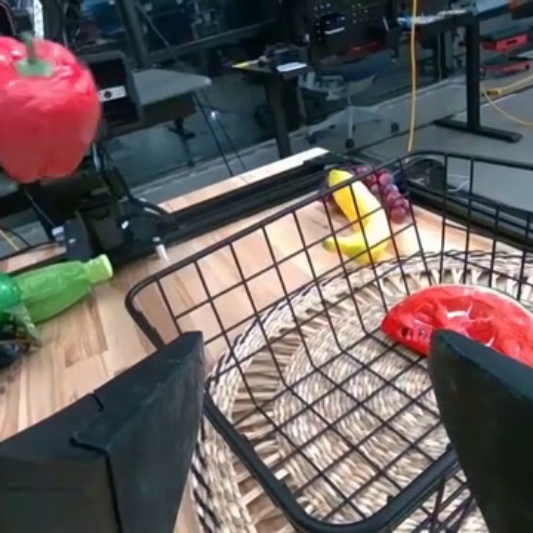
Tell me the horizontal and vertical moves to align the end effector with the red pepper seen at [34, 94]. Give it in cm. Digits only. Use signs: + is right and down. -14.5, -5.2
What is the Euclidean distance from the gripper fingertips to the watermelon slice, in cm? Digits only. 28.8
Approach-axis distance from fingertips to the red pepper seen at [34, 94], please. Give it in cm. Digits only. 18.3
